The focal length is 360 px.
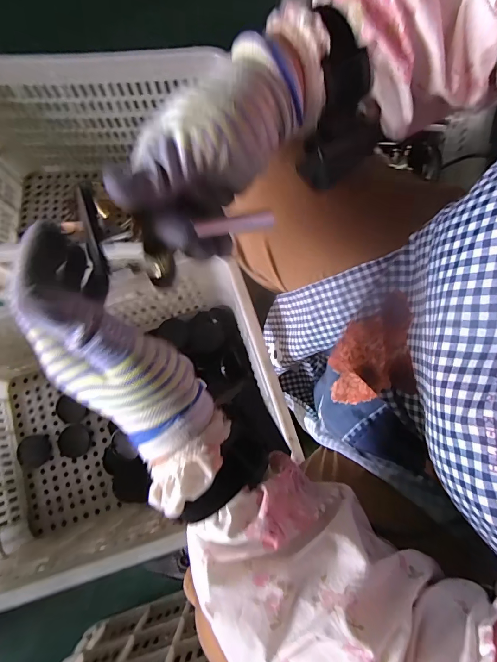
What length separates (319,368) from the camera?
0.53m

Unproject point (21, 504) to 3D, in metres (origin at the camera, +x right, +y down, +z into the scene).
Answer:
(-0.423, 0.323, 0.674)

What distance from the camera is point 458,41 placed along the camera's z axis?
249 millimetres

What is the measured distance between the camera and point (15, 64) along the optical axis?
57.3 cm

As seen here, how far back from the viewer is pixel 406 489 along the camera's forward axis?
1.064 feet

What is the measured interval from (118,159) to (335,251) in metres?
0.62

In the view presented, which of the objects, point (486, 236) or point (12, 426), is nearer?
point (486, 236)

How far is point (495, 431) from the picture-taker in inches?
7.19

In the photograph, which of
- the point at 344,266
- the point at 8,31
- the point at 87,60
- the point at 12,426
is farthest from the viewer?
the point at 8,31

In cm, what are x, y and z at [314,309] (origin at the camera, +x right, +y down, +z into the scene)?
(7.6, -2.5, 42.2)

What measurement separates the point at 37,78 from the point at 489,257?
2.378 feet

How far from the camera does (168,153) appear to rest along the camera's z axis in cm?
20.6

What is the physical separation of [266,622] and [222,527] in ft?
0.17

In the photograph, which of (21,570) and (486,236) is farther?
(21,570)

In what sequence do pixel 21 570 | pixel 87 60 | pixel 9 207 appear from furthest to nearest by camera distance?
1. pixel 9 207
2. pixel 87 60
3. pixel 21 570

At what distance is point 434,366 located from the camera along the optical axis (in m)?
0.23

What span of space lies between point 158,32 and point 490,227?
54.28 inches

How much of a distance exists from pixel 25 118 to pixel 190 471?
0.78 m

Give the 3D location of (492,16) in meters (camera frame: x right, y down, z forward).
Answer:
(0.160, -0.207, 0.238)

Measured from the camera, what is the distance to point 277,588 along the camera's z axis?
20.2 cm

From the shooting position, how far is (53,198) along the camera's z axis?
81.5 centimetres

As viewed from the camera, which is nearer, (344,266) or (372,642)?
(372,642)

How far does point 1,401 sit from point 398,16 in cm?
82.1
